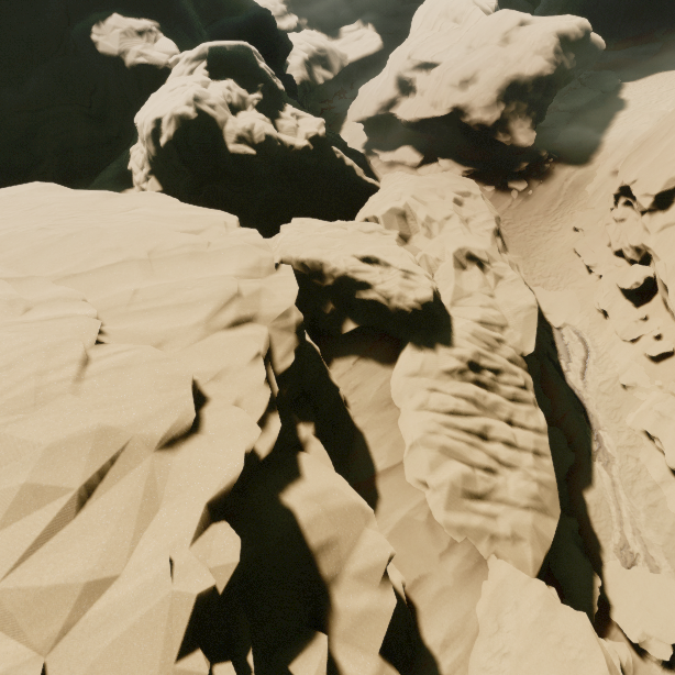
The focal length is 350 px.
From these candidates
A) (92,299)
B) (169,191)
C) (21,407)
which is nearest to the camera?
(21,407)

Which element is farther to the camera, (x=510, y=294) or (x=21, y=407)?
(x=510, y=294)

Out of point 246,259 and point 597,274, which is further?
point 597,274

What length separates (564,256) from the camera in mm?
19256

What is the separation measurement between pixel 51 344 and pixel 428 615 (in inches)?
365

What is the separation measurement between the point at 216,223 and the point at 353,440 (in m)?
7.70

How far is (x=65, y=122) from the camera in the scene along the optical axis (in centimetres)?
1787

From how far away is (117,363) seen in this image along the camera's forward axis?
20.2ft

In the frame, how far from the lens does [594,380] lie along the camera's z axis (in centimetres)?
1487

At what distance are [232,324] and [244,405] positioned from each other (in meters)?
2.16

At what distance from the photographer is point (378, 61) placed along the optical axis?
138 feet

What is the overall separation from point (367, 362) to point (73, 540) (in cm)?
843

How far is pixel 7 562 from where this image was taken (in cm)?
419

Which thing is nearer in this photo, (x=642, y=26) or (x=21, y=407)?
(x=21, y=407)

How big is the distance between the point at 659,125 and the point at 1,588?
3079 cm

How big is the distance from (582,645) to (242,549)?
302 inches

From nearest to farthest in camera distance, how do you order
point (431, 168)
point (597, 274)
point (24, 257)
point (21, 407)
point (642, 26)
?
1. point (21, 407)
2. point (24, 257)
3. point (597, 274)
4. point (431, 168)
5. point (642, 26)

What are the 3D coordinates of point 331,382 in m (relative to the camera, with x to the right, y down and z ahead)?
(-0.17, 1.32, 10.46)

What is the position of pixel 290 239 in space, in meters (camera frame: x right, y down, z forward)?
(-1.62, -3.44, 12.27)

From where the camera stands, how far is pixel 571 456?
1303 centimetres

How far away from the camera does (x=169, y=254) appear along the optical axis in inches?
364

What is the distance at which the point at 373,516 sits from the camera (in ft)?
23.9

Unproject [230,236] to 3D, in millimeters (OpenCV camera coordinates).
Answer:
(-3149, -2971, 10391)
